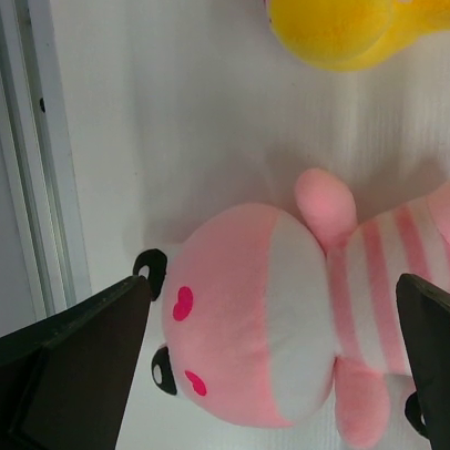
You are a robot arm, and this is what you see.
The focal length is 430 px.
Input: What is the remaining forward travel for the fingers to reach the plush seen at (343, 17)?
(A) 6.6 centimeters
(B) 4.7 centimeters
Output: A
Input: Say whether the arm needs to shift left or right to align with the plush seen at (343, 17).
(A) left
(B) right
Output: B
